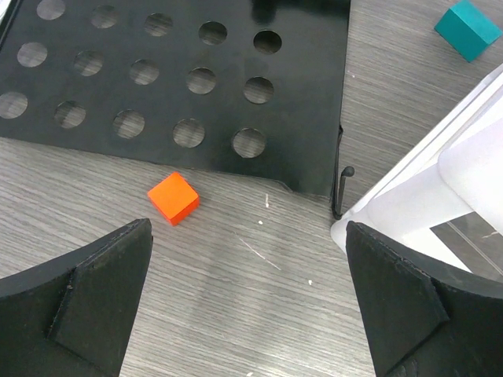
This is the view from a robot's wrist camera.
[request] Of the black perforated plate at pixel (102, 67) and the orange cube at pixel (174, 196), which is closer to the fingertips on the gripper?
[reply] the orange cube
[request] what side of the gripper is the teal cube at pixel (465, 27) on, horizontally speaking, in this image?
[reply] right
[request] With the teal cube at pixel (465, 27) as the reference, is the orange cube at pixel (174, 196) down or up on screen?
[reply] down
